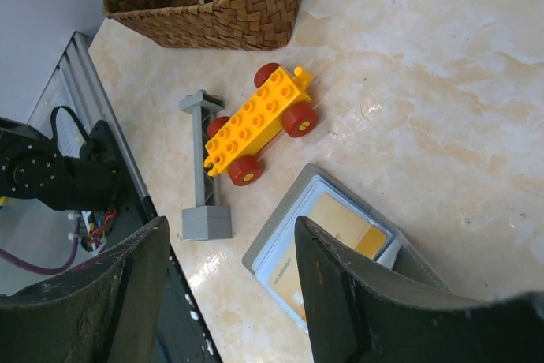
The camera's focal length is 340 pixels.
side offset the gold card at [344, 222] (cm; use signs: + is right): +7.4
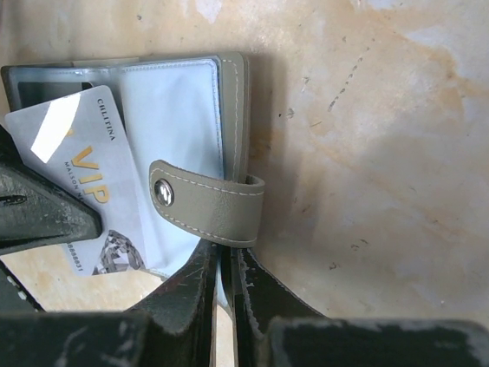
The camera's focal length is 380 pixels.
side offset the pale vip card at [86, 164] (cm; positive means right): -6.4
